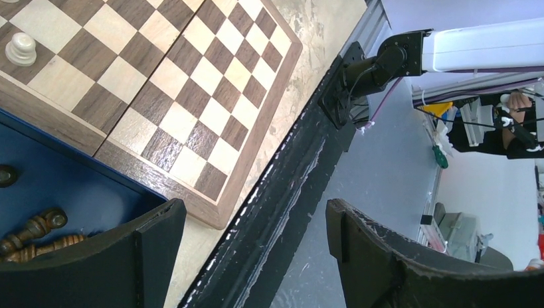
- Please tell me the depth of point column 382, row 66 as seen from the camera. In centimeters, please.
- I'd say 44.5 cm.
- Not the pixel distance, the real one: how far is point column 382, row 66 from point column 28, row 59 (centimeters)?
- Somewhere around 42.7 cm.
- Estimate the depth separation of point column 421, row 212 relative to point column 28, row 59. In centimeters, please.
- Just about 57.8 cm.
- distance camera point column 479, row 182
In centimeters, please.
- I'd estimate 248.1 cm.
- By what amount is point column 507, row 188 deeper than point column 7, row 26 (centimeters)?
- That's about 218.7 cm.
